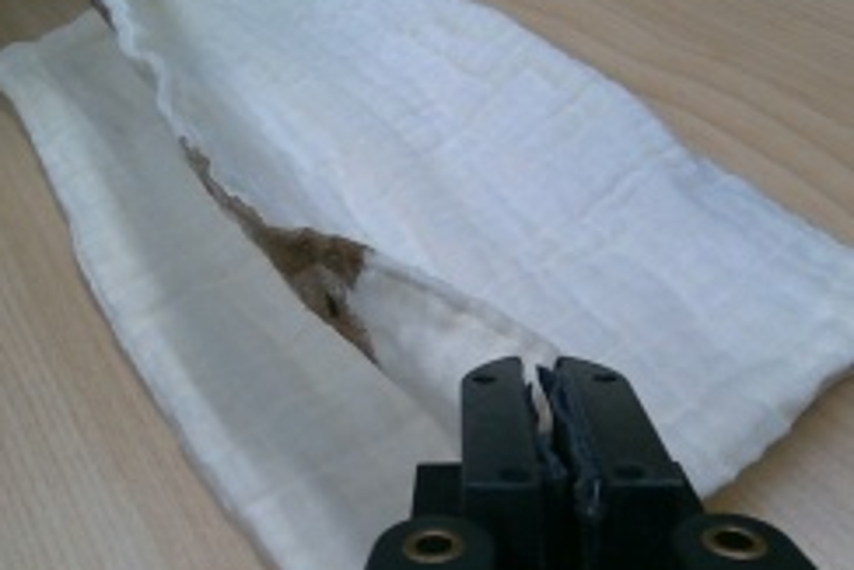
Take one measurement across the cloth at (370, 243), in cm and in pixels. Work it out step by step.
Actual span ≈ 14.9 cm
Opposite edges: (163, 406), (589, 71)
Apparent span = √((589 - 163)² + (406 - 71)²) = 542 px
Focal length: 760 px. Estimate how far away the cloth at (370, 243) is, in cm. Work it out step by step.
Distance = focal length × actual span / apparent span = 760 × 14.9 / 542 = 20.9 cm
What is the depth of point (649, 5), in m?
0.25
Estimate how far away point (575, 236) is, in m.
0.20
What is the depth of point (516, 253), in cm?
19.5
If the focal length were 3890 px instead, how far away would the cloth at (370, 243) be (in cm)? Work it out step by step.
Distance = focal length × actual span / apparent span = 3890 × 14.9 / 542 = 106.9 cm
